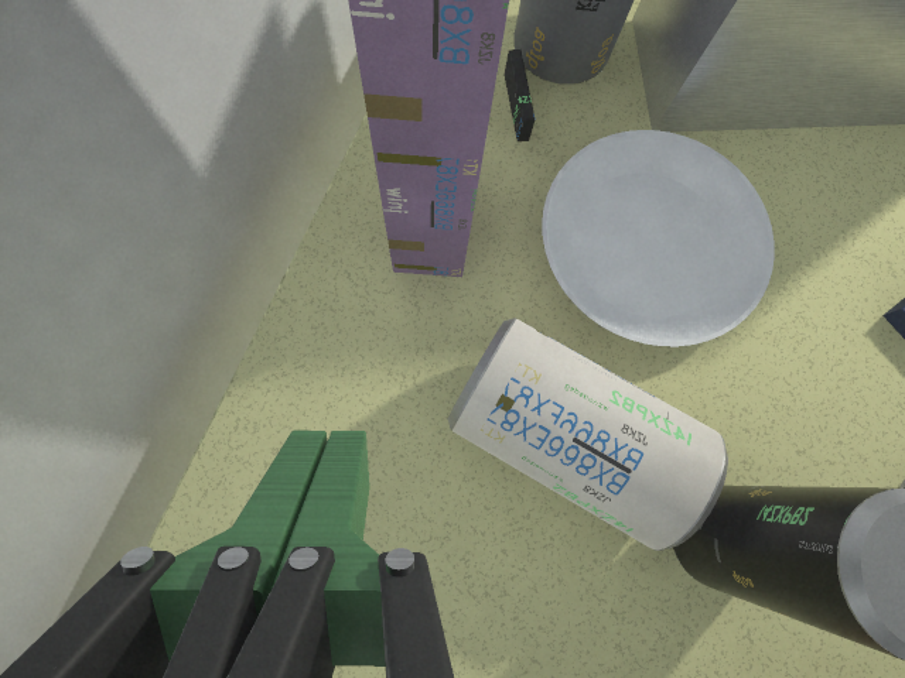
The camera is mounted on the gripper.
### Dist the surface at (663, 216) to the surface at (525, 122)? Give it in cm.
10.3 cm

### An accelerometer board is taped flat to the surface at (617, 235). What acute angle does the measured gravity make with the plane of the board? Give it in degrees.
90°

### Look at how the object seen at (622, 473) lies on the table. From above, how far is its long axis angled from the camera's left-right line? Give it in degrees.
30°

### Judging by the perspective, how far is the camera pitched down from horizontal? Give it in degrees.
75°

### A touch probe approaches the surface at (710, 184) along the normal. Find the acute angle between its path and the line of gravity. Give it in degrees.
30°

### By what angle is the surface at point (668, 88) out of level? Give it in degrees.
90°

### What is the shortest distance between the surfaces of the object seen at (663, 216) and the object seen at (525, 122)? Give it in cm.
3.2 cm

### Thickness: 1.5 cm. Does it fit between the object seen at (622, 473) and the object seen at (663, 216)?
yep

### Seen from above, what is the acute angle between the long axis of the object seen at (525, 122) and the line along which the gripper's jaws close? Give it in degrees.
82°

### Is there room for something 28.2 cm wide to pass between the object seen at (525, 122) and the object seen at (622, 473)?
nope

